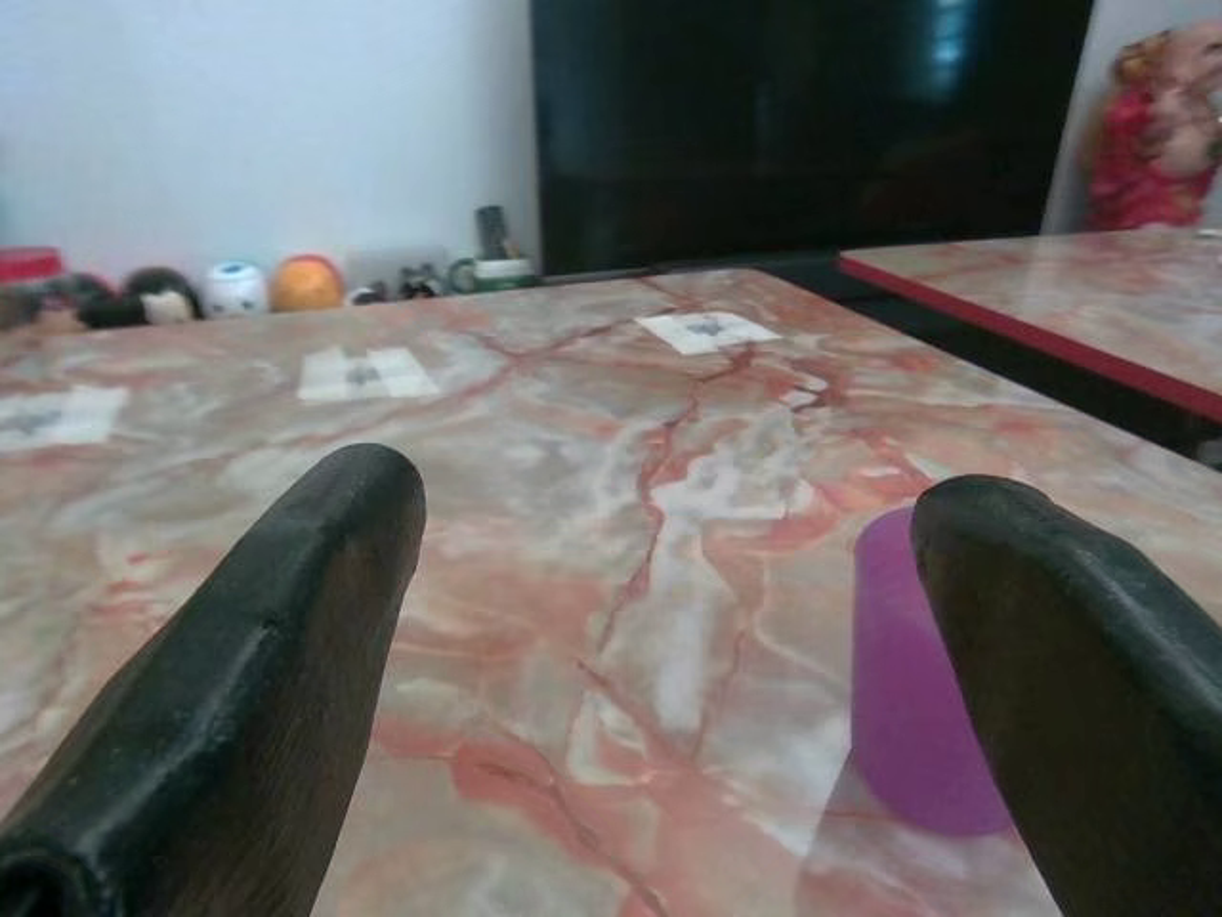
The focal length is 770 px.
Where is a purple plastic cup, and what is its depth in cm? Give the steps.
Pixel: (919, 788)
Endpoints: (855, 549), (946, 833)
Apparent size = sqrt((946 - 855)^2 + (833 - 549)^2) = 298 px
Physical size: about 9.5 cm
Distance = focal length * physical size / apparent size = 770 * 9.5 / 298 = 24.5 cm
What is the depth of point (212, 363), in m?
0.624
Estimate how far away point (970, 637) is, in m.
0.088
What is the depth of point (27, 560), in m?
0.375
